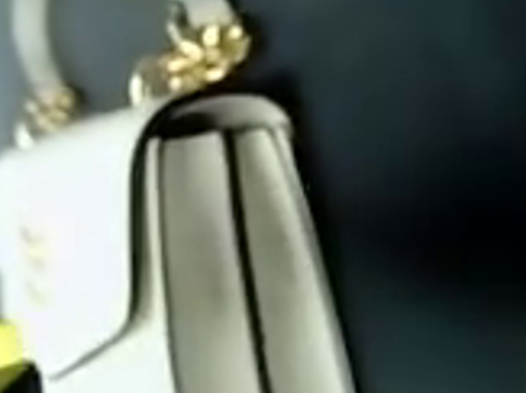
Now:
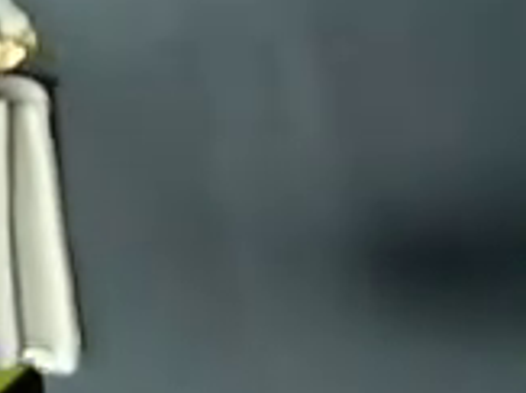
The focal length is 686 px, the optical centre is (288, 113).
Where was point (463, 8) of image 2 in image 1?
out of view
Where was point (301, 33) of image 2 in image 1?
out of view
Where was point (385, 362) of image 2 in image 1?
out of view
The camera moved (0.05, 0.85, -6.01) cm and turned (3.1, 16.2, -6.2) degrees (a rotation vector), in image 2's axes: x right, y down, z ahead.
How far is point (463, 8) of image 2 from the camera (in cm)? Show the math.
In image 1: out of view, so can't triangulate
Depth by eye ≈ 17.6 cm
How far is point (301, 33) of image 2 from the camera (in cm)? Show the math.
In image 1: out of view, so can't triangulate
Depth by eye ≈ 20.7 cm
